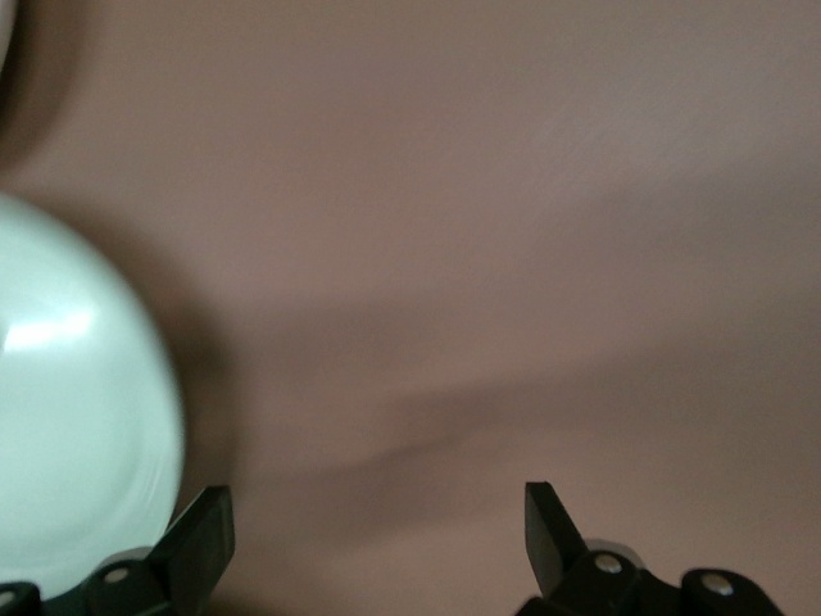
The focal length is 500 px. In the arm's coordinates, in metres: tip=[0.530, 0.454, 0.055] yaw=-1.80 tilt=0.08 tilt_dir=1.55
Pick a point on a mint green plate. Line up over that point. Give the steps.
Mint green plate: at (90, 397)
Going straight down, the gripper lands at: (398, 423)
Gap right in the picture ≈ -0.145 m
Gap up in the picture ≈ 0.012 m
Picture right, in the arm's axes = (cos(yaw), sin(yaw)) = (cos(-1.80), sin(-1.80)) = (-0.227, -0.974)
Picture up, in the arm's axes = (-sin(yaw), cos(yaw)) = (0.974, -0.227)
Move = gap right · picture right + gap up · picture up = -0.145 · (-0.227, -0.974) + 0.012 · (0.974, -0.227) = (0.045, 0.139) m
Target = tip + move = (0.530, 0.454) + (0.045, 0.139) = (0.575, 0.593) m
Distance to move = √(0.045² + 0.139²) = 0.146 m
Lined up to begin with (within 0.02 m)? 0.146 ≥ 0.02, so no
